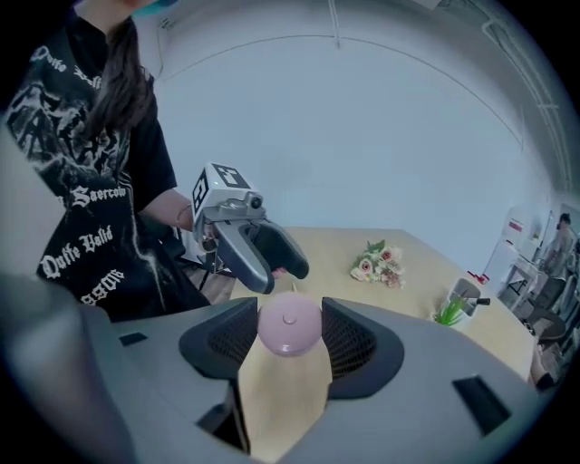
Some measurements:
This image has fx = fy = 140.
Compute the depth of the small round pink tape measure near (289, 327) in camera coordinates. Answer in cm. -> Close to 9.7cm.
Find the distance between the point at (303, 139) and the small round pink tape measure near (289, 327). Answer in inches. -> Close to 37.5in.
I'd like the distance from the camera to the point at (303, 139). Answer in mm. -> Maybe 774mm.
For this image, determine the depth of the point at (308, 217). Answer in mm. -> Close to 950mm.
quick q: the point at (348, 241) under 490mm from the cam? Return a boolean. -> false
